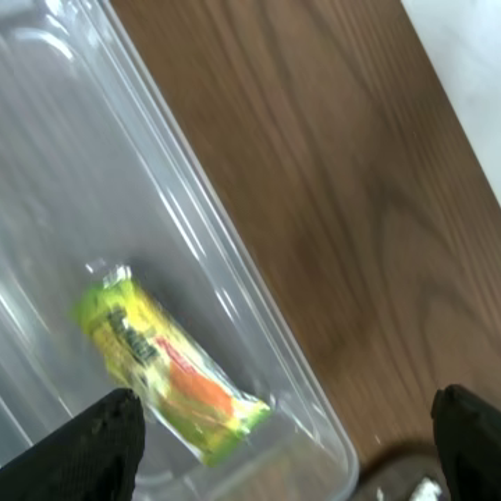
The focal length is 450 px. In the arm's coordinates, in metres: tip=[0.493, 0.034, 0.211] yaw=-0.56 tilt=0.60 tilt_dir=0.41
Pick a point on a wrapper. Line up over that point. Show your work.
Wrapper: pixel (159, 363)
Going straight down, the gripper lands at: (165, 313)
Error right in the image: about -0.004 m
Error up in the image: about -0.029 m
Image right, in the arm's axes = (cos(yaw), sin(yaw)) = (cos(-0.56), sin(-0.56)) = (0.847, -0.531)
Image up, in the arm's axes = (-sin(yaw), cos(yaw)) = (0.531, 0.847)
Move = error right * image right + error up * image up = -0.004 * (0.847, -0.531) + (-0.029) * (0.531, 0.847) = (-0.019, -0.022) m
Goal = tip + move = (0.493, 0.034) + (-0.019, -0.022) = (0.474, 0.012) m
Length of the move = sqrt((-0.019)^2 + (-0.022)^2) = 0.029 m
Lined up to begin with (within 0.02 m)? 0.029 >= 0.02, so no
